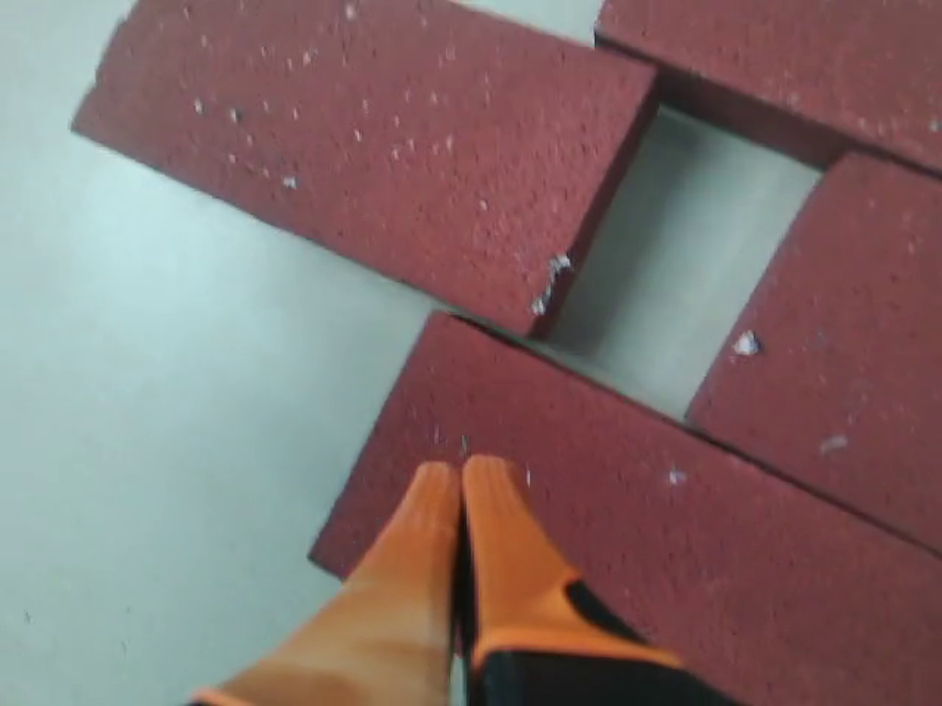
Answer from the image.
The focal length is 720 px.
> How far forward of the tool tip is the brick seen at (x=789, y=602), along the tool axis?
10.4 cm.
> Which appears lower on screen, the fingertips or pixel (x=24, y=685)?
Pixel (x=24, y=685).
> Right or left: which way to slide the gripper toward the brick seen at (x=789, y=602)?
Right.
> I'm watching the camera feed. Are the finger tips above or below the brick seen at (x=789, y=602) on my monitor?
Above.
